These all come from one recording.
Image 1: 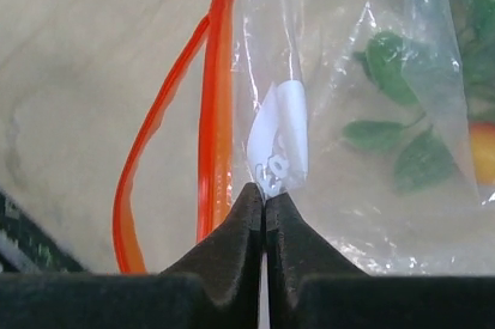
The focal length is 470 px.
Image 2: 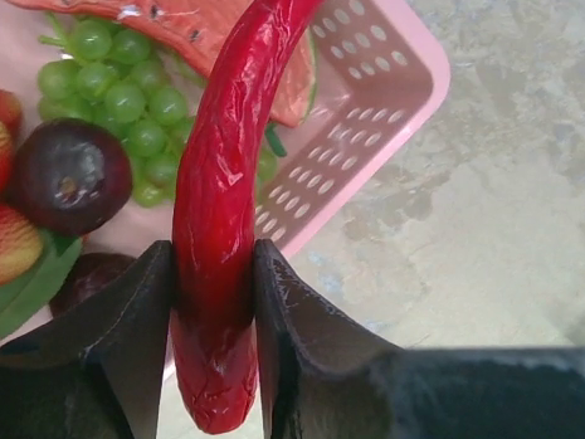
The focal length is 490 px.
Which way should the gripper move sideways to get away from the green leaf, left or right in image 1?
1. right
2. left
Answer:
2
